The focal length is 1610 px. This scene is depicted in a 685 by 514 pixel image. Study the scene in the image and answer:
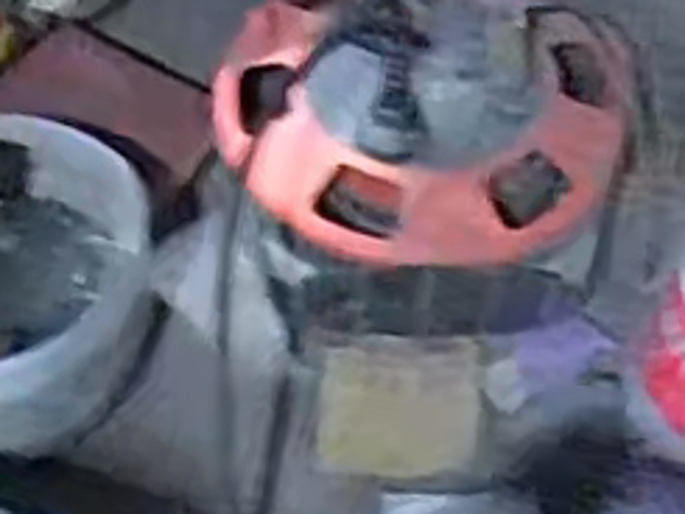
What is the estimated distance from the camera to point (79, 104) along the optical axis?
2.749 feet

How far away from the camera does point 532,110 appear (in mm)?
776

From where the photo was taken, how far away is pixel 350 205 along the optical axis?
75.9cm

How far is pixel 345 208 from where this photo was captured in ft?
2.493

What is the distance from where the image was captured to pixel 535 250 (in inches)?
29.64

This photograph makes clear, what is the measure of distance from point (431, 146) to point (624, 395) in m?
0.151

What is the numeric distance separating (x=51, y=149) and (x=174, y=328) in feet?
0.347

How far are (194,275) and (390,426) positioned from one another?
0.407ft

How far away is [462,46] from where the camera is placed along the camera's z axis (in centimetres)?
78.8

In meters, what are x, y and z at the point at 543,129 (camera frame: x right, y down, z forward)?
(0.097, -0.061, 0.773)

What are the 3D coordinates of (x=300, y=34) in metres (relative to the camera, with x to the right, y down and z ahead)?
(-0.021, -0.111, 0.805)

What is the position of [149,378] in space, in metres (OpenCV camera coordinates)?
(-0.093, 0.058, 0.778)

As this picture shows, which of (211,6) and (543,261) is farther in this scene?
(211,6)

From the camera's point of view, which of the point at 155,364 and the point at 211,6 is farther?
the point at 211,6

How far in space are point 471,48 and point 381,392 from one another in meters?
0.173

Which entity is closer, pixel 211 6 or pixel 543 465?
pixel 543 465

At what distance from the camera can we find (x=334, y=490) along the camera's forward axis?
2.470ft

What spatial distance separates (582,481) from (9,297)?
28.5 cm

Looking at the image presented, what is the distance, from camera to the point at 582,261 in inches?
30.35

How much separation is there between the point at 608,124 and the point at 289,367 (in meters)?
0.196

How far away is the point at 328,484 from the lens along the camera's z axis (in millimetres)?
754
